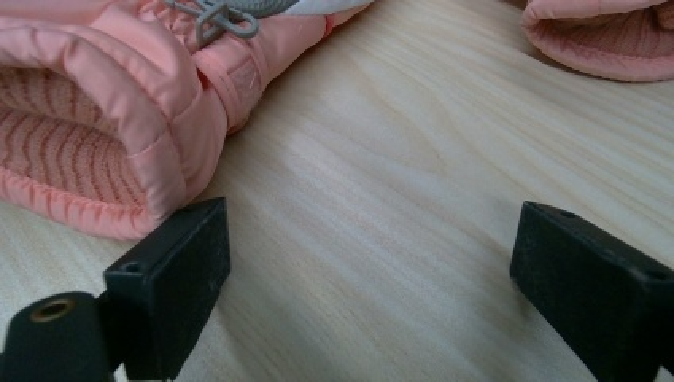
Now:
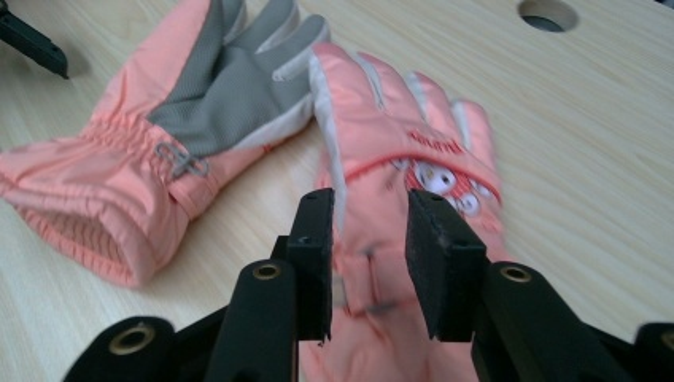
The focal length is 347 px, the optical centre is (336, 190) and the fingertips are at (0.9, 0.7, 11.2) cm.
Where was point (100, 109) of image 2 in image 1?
out of view
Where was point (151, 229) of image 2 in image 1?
[176, 107]
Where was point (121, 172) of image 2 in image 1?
[105, 13]
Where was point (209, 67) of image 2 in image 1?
out of view
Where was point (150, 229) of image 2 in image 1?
[173, 106]
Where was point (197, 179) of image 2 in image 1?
[240, 48]
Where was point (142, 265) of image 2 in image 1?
[164, 171]
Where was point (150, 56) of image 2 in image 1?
out of view
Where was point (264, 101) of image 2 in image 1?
out of view
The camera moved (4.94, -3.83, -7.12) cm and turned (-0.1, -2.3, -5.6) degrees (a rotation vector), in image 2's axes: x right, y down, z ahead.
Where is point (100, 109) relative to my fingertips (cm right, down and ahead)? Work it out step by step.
Same point in image 1: out of view, so can't triangulate
Depth ~ 17.9 cm
Right of the camera ~ -12.3 cm
Down from the camera ~ -4.3 cm
Offset = (right, down, depth) - fingertips = (-12.3, -4.3, 17.9) - (0.9, 0.7, 11.2) = (-13.2, -5.0, 6.7) cm
Between the fingers? no
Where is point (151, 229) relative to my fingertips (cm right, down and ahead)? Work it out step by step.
Same point in image 1: (176, 107)
Lens distortion: small
Without the rotation = (176, 107) rotated by (0.1, 2.3, 5.6) degrees = (201, 93)
Disparity in y = 93 - 229 = -136 px
Pixels from centre = 93 - 190 = -97 px
Depth = (focal length * move down - pixels from centre * move ahead) / disparity = (347 * (-3.83) - (-97) * (-7.12)) / (-136) = (-1329.01 - 690.64) / (-136) = -2019.65 / (-136) = 14.9 cm
Right of the camera = (x - centre x) * depth / focal length = (151 - 336) * 14.9 / 347 = -7.9 cm
Down from the camera = (y - centre y) * depth / focal length = (229 - 190) * 14.9 / 347 = 1.7 cm
Offset = (right, down, depth) - fingertips = (-7.9, 1.7, 14.9) - (0.9, 0.7, 11.2) = (-8.8, 1.0, 3.7) cm
Between the fingers? no
